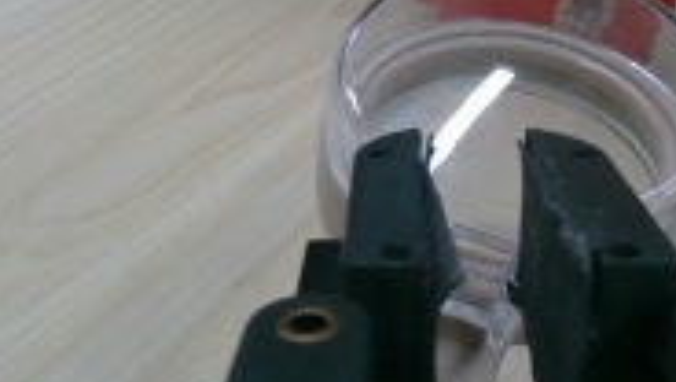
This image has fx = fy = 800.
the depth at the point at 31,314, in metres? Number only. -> 0.234
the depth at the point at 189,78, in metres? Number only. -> 0.309
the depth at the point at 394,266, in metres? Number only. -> 0.077
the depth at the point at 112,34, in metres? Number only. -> 0.327
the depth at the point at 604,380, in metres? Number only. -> 0.077
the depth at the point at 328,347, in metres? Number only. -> 0.069
